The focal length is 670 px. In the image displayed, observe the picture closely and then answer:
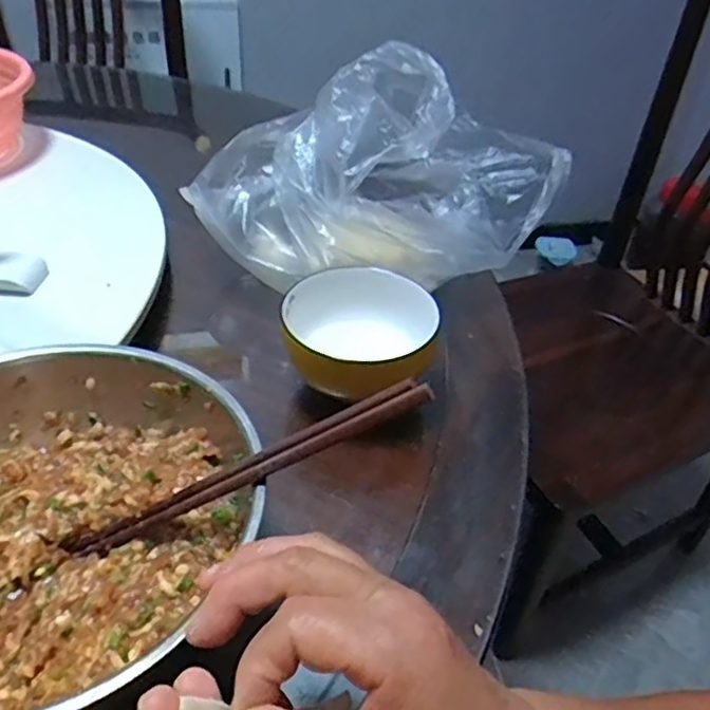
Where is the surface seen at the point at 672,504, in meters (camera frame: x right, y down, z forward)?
(0.626, 0.295, 1.318)

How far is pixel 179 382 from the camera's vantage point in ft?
1.32

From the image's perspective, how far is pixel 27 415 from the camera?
1.371 feet

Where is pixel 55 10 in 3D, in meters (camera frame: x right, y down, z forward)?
(-0.596, -0.686, 1.330)

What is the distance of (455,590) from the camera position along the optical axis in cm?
39.4

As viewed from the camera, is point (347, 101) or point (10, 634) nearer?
point (10, 634)

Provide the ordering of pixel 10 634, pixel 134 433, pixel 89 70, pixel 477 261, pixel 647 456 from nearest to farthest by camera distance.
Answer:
pixel 10 634
pixel 134 433
pixel 477 261
pixel 647 456
pixel 89 70

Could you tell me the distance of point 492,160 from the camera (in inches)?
27.74

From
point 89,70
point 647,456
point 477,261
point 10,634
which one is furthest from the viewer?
point 89,70

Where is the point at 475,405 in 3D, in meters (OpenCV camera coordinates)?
(0.094, 0.039, 0.520)

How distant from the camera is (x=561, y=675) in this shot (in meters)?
1.13

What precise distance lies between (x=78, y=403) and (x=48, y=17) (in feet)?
4.07

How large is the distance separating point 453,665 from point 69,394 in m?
0.30

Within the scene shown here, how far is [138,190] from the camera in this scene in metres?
0.68

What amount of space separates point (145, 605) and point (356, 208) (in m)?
0.33

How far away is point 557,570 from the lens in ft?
3.86

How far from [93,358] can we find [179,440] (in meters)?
0.07

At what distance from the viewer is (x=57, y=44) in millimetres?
1374

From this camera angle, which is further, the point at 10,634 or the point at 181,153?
the point at 181,153

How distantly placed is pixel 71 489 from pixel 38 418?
67mm

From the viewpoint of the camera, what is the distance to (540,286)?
1.23 metres

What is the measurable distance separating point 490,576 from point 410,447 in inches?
4.49

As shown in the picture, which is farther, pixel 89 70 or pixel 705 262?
pixel 705 262
